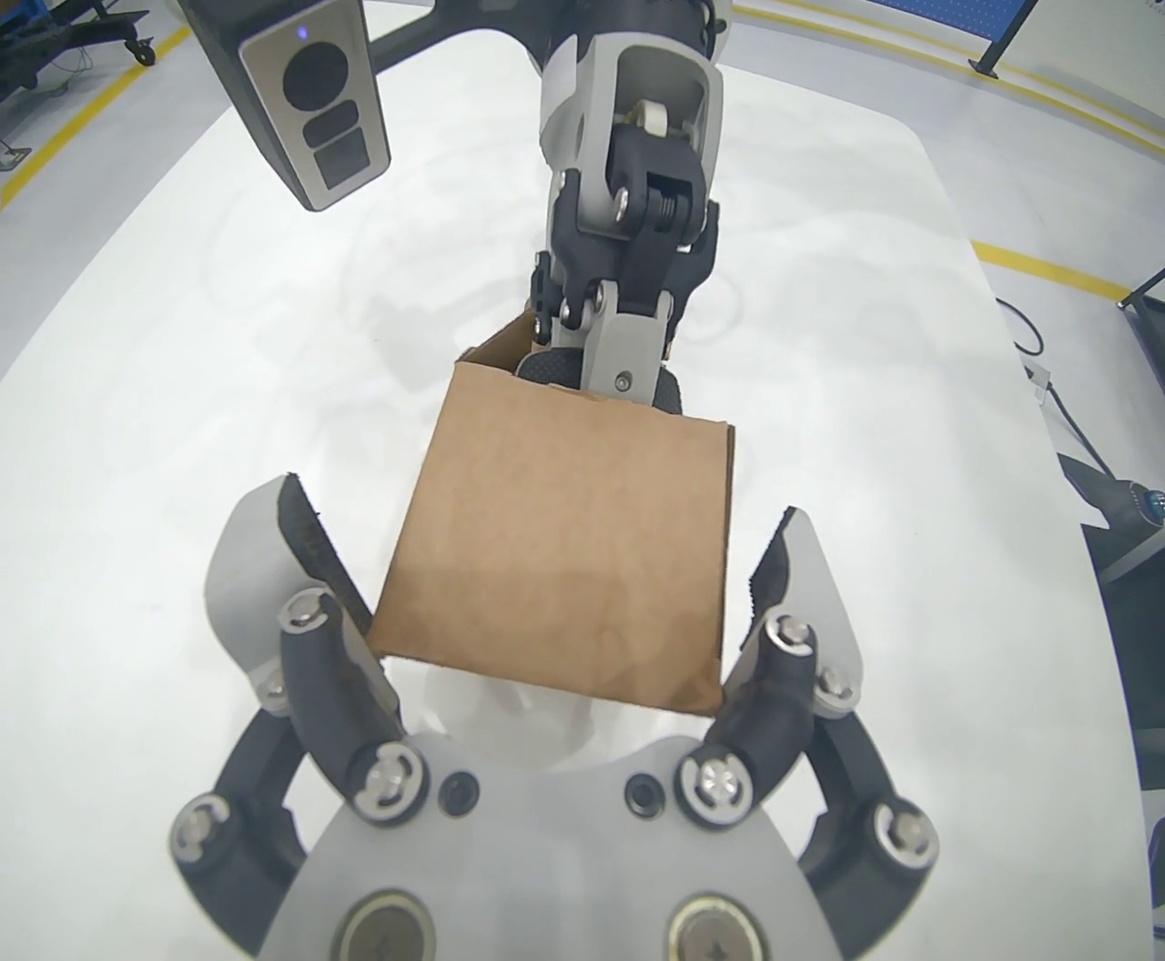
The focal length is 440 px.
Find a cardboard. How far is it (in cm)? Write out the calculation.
Position in the image: (564, 541)
Edge pixels: (419, 477), (726, 537)
Size in pixels = √((726 − 419)² + (537 − 477)²) = 313 px
Physical size ≈ 8.4 cm
Distance from the camera = focal length × physical size ÷ size in pixels = 440 × 8.4 ÷ 313 = 11.8 cm
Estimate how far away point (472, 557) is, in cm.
10.5
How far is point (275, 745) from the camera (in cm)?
7.5
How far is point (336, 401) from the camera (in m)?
0.208
